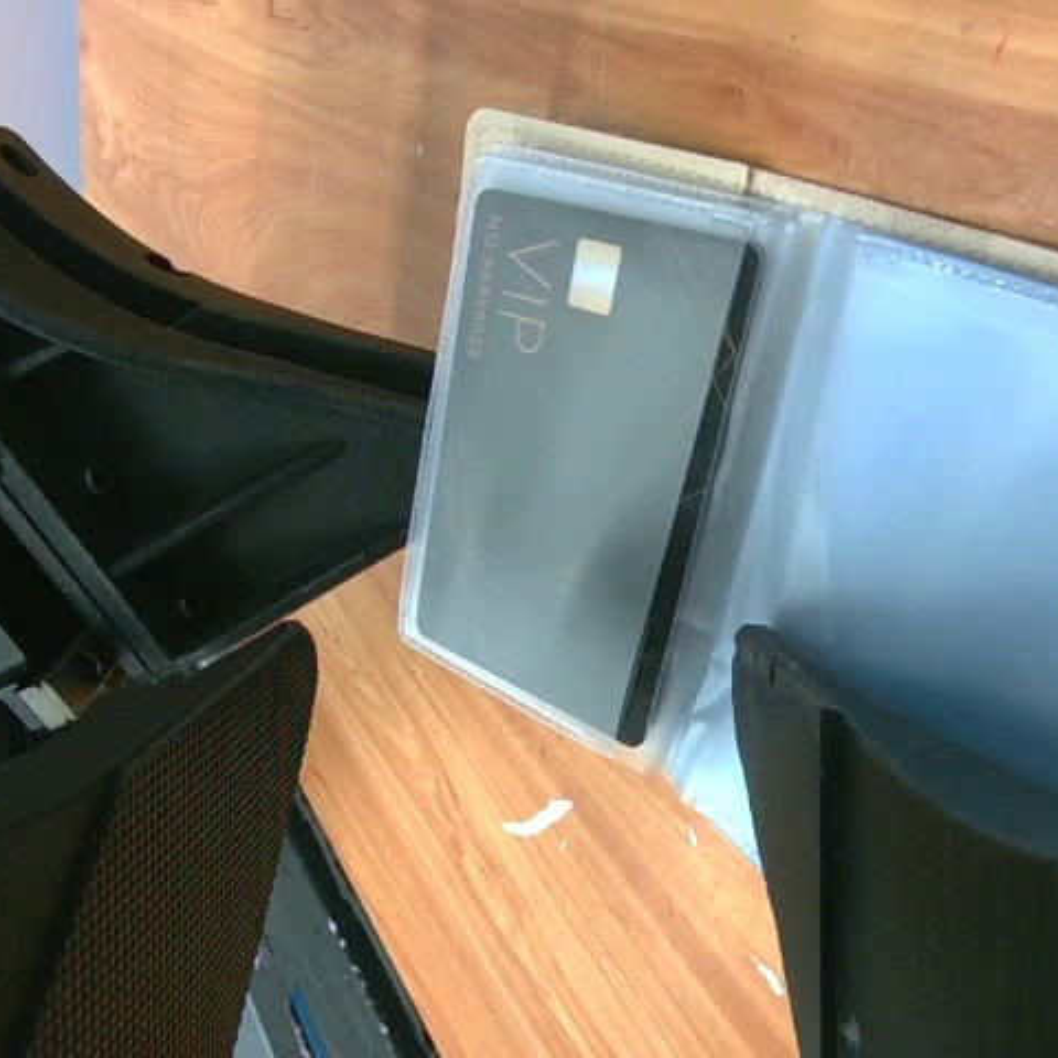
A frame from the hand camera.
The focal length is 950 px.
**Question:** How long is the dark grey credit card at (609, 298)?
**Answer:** 86 millimeters

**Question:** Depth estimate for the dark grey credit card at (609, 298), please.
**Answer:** 152 millimeters

